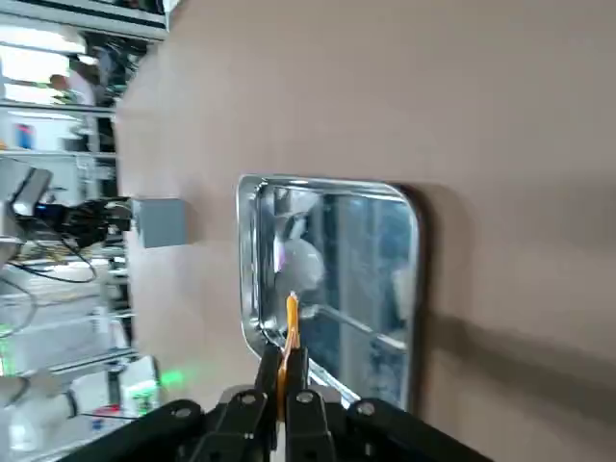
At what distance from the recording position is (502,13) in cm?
17.7

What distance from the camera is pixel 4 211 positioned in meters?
0.644

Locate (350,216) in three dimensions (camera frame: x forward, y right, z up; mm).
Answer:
(287, 32, 13)

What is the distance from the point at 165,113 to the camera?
2.676 ft

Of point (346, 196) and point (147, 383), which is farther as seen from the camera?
point (147, 383)

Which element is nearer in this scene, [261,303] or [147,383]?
[261,303]

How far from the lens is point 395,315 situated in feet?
0.836

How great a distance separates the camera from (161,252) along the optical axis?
1010 millimetres

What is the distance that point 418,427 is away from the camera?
0.304ft

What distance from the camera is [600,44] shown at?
0.479ft

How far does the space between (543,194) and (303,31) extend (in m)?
0.249

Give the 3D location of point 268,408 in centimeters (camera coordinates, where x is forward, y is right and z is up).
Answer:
(10.7, -1.2, -5.1)

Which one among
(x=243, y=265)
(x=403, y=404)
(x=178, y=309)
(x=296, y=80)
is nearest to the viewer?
(x=403, y=404)

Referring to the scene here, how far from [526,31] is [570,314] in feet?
0.424

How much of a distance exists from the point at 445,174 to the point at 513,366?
4.23 inches

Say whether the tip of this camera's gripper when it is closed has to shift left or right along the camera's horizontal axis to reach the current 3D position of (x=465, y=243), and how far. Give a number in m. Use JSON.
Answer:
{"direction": "right", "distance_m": 0.095}

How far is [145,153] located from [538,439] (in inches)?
43.34

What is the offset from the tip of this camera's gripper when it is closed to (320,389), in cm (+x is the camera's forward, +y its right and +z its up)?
(1.7, 1.4, -1.8)

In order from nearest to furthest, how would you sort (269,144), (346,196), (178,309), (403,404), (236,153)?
(403,404)
(346,196)
(269,144)
(236,153)
(178,309)

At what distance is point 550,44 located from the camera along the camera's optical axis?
6.33 inches

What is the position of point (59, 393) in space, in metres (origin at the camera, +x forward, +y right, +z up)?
(1.140, -0.772, -0.496)

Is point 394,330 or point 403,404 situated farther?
point 394,330

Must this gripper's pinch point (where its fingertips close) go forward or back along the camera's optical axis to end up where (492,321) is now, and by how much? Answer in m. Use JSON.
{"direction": "forward", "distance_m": 0.040}

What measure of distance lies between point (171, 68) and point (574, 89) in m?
0.740

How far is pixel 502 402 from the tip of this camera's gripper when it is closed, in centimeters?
12.2

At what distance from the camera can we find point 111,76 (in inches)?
52.19

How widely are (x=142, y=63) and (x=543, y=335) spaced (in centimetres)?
110.4
